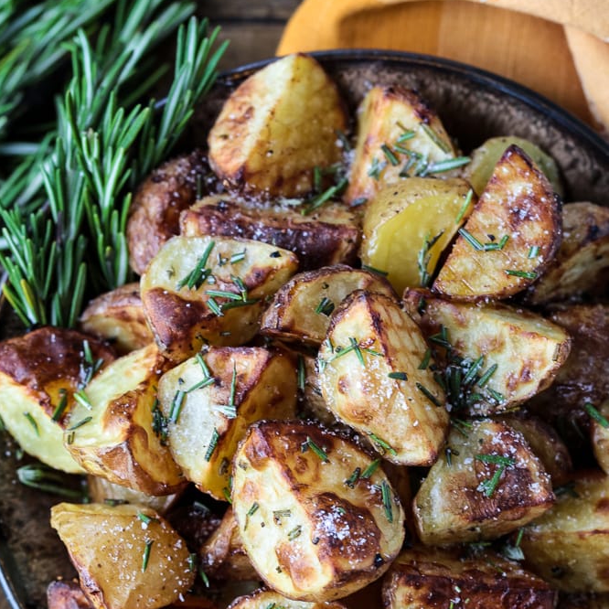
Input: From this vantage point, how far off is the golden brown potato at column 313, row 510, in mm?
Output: The depth is 356 millimeters.
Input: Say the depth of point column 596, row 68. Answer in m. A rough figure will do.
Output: Roughly 0.45 meters.
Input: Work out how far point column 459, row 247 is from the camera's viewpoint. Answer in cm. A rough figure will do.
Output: Somewhere near 38 centimeters.
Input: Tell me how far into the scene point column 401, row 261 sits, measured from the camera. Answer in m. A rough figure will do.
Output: I'd say 0.39 meters.
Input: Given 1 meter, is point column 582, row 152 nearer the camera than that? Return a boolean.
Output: true
